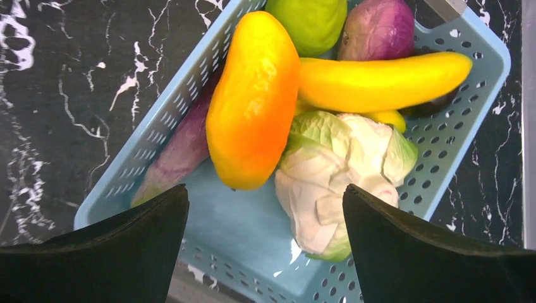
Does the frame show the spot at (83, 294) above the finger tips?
No.
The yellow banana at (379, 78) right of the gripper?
yes
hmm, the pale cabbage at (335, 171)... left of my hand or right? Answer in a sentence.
With the gripper as reference, the pale cabbage at (335, 171) sits to the right.
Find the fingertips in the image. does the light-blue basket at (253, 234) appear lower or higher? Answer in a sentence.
In the image, the light-blue basket at (253, 234) appears lower than the fingertips.
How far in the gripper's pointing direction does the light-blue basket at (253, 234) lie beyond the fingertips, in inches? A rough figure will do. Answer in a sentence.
The gripper's remaining advance to be level with the light-blue basket at (253, 234) is 1 inch.
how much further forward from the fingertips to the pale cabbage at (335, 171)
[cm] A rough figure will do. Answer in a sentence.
Projected onto the approach axis, the distance from the fingertips to the pale cabbage at (335, 171) comes to 3 centimetres.
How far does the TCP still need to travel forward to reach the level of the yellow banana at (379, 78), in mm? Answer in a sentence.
Along where the gripper points, the separation between its tips and the yellow banana at (379, 78) is 84 millimetres.
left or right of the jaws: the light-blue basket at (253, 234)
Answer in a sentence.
The light-blue basket at (253, 234) is positioned to the gripper's left.
